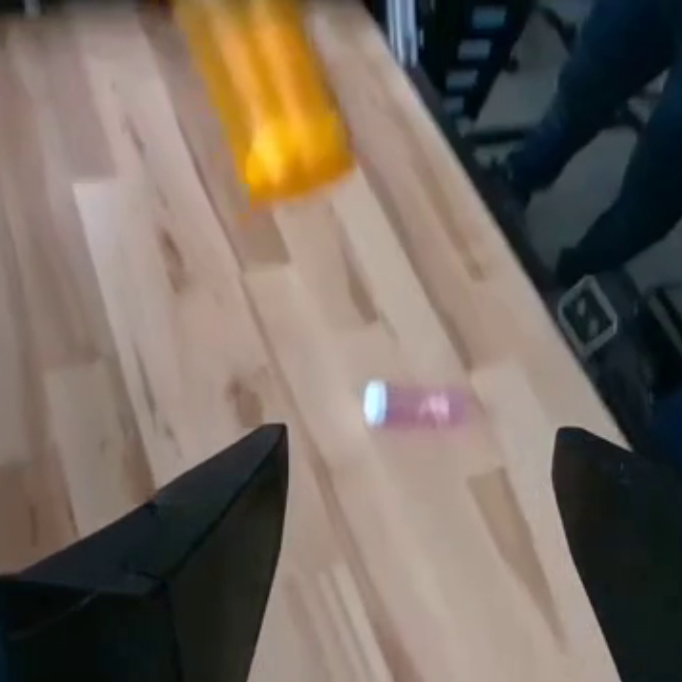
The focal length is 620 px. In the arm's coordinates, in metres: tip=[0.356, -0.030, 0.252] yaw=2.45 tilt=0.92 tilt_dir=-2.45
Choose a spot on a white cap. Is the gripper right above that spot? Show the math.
White cap: pixel (375, 390)
Where the gripper would land: (280, 637)
Error right in the image ≈ 0.047 m
Error up in the image ≈ 0.145 m
Image right, in the arm's axes = (cos(yaw), sin(yaw)) = (cos(2.45), sin(2.45)) = (-0.770, 0.638)
Image up, in the arm's axes = (-sin(yaw), cos(yaw)) = (-0.638, -0.770)
Move = error right × image right + error up × image up = 0.047 × (-0.770, 0.638) + 0.145 × (-0.638, -0.770) = (-0.129, -0.082) m
Goal = tip + move = (0.356, -0.030) + (-0.129, -0.082) = (0.227, -0.112) m
Distance to move = √((-0.129)² + (-0.082)²) = 0.153 m
Lined up (within 0.02 m)? 0.153 ≥ 0.02, so no
